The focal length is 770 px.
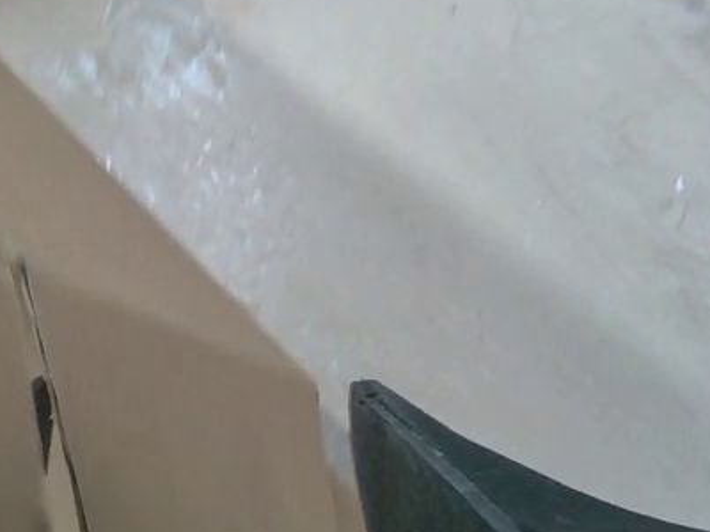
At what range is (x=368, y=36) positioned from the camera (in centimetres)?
42.7

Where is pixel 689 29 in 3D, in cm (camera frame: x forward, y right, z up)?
(42.9, 16.9, 12.3)

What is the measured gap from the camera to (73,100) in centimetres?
41.2

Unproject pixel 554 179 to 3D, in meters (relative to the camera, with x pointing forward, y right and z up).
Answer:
(0.397, 0.094, 0.042)

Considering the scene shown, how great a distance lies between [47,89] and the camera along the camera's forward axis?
415 millimetres

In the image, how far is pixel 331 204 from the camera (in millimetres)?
391

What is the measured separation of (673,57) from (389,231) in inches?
6.81

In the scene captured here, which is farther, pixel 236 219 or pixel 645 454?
pixel 236 219

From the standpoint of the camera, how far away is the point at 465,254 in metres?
0.38

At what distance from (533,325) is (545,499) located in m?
0.29

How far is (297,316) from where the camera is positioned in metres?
0.37

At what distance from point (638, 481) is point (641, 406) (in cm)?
3.2

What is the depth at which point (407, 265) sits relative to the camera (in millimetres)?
380

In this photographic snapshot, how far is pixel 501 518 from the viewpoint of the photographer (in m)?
0.08

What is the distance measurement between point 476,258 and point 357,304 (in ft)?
0.20

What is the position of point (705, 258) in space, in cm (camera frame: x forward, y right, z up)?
(38.4, 15.6, 0.4)

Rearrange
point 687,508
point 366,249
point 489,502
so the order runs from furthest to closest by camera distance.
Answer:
1. point 366,249
2. point 687,508
3. point 489,502

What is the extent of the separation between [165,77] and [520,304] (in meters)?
0.22

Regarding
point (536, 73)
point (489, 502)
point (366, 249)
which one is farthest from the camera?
point (536, 73)

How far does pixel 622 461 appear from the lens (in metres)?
0.35

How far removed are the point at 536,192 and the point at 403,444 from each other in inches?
11.93

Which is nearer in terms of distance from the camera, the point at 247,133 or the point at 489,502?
the point at 489,502
